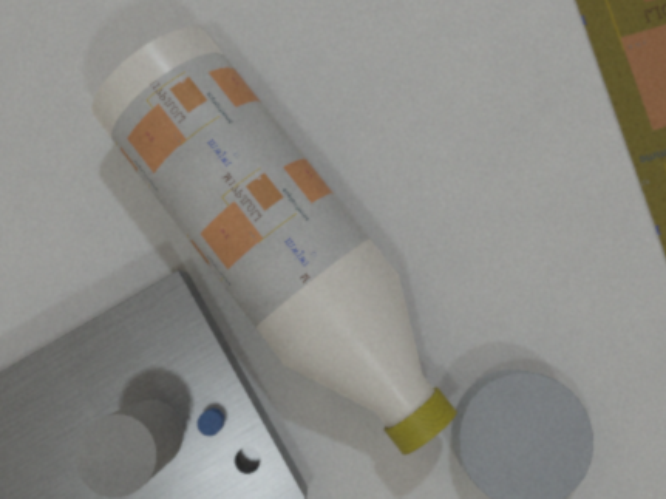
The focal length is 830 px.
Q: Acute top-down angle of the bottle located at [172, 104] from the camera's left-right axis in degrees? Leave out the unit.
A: 52
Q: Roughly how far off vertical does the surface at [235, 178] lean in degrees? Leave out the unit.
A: 88
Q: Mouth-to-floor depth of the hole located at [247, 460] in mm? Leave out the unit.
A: 18
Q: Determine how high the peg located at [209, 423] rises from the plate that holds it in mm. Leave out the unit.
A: 11
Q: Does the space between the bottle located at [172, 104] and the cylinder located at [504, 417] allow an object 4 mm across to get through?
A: yes
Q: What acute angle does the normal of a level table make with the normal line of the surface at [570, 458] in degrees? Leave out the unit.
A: 0
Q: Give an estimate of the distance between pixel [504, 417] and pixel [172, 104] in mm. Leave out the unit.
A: 199
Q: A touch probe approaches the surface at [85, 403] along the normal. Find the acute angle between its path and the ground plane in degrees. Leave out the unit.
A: 90
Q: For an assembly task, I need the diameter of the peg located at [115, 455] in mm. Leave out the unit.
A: 30
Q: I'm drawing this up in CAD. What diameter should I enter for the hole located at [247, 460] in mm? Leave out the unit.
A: 12
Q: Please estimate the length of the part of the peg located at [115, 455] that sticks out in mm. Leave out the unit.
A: 59
